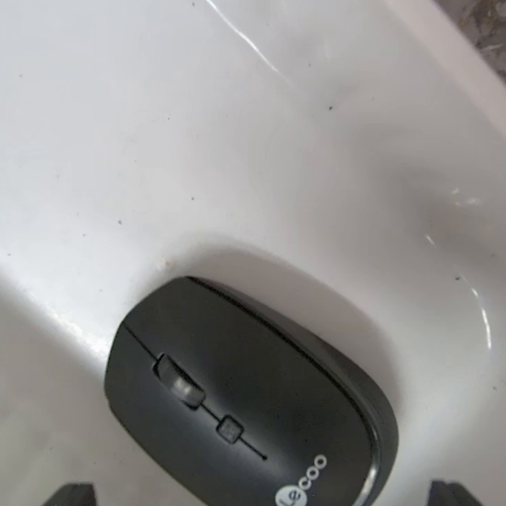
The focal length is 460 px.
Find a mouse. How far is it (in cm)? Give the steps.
Position in the image: (248, 406)
Edges: (125, 317), (372, 502)
Size in pixels = sqrt((372 - 125)**2 + (502 - 317)**2) = 309 px
Physical size ~ 9.2 cm
Distance = focal length * physical size / size in pixels = 460 * 9.2 / 309 = 13.7 cm
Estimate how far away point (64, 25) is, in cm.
13.8
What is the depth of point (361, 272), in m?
0.156
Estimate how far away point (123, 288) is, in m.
0.155
